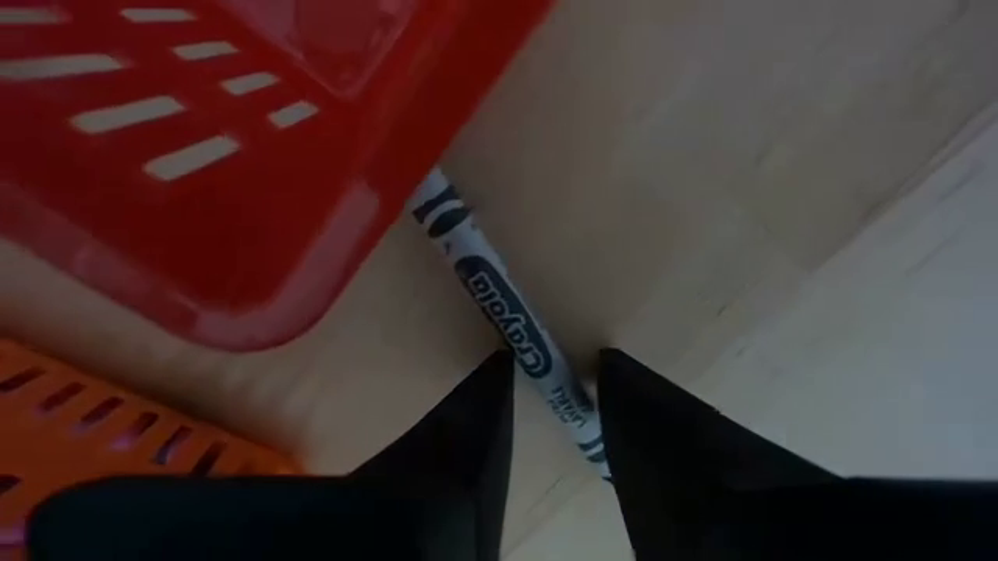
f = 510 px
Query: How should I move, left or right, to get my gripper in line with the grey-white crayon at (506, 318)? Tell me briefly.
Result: To line up with the grey-white crayon at (506, 318), the gripper must shift left.
